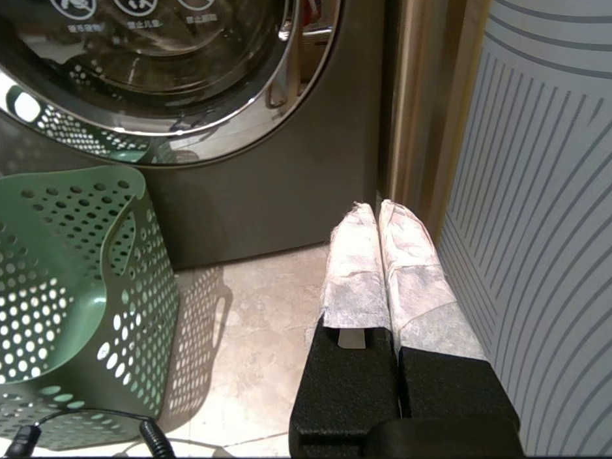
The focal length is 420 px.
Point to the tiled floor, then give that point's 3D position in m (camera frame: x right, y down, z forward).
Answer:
(249, 323), at (-0.110, 0.186, 0.851)

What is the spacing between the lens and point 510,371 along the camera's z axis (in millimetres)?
328

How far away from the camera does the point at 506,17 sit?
26.6 cm

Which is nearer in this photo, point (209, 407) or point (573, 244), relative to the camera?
point (573, 244)

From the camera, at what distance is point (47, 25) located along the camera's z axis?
56.8 centimetres

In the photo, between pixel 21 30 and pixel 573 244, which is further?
pixel 21 30

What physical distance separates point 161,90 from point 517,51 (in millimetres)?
534

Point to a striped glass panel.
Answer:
(608,225)

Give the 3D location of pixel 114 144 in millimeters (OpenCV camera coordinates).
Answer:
(-298, -133, 685)

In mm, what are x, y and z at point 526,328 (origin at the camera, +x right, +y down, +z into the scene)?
(164, 74, 297)

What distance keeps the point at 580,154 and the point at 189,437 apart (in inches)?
28.34

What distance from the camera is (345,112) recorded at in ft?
2.367

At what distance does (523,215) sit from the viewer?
0.920ft

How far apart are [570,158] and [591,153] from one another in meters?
0.017

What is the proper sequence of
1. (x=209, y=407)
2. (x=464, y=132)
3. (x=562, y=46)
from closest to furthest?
(x=562, y=46), (x=464, y=132), (x=209, y=407)

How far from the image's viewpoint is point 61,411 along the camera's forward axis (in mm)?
564

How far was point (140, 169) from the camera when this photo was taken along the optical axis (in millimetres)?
727

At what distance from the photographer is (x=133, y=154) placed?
70.0 centimetres

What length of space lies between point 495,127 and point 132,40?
0.508 meters
